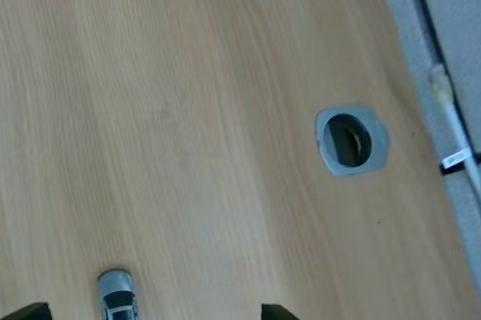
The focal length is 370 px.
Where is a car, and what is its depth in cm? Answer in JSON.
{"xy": [116, 289], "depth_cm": 28.4}
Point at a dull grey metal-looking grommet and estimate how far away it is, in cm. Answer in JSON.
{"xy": [352, 135], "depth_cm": 37.6}
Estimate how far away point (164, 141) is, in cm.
32.7
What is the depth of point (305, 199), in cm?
35.3
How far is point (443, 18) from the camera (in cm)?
35.4
